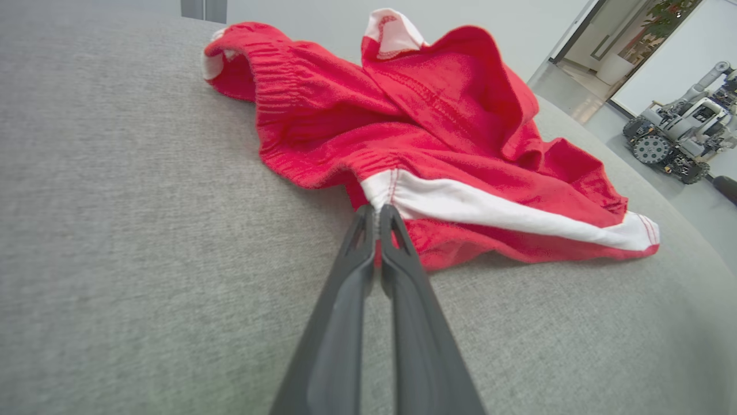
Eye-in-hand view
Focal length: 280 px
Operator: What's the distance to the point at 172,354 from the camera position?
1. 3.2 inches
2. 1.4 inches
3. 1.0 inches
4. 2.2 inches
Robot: 1.
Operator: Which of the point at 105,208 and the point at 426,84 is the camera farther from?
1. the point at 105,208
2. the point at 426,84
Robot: 2.
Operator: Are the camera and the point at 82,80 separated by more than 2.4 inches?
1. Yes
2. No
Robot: 1.
